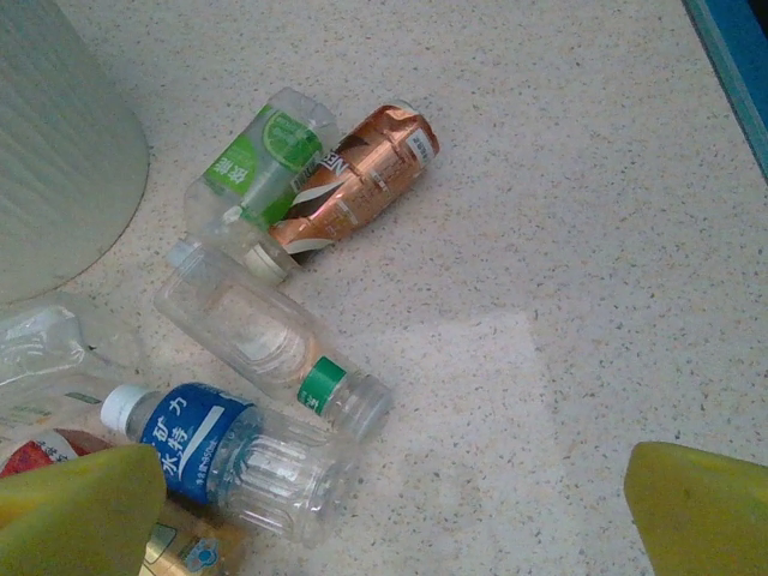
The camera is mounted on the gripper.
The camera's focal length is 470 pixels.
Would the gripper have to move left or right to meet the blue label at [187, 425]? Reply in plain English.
I'm going with left.
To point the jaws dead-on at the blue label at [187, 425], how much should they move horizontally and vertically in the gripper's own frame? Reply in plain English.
It's 11.5 cm to the left and 11.4 cm down in the gripper's frame.
